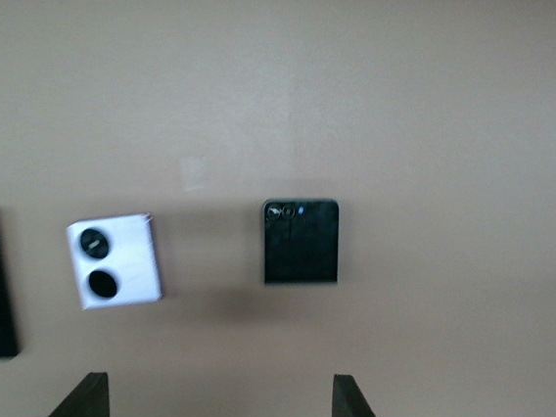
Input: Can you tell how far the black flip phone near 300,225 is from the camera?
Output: I'd say 35.9 centimetres.
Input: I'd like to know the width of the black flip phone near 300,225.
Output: roughly 6.9 centimetres
